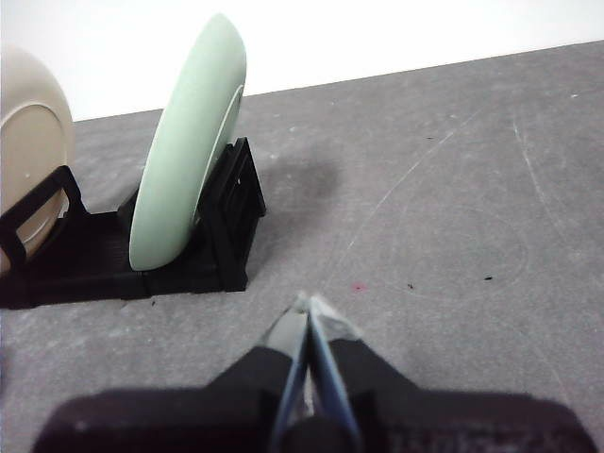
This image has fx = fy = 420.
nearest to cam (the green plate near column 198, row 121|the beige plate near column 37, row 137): the green plate
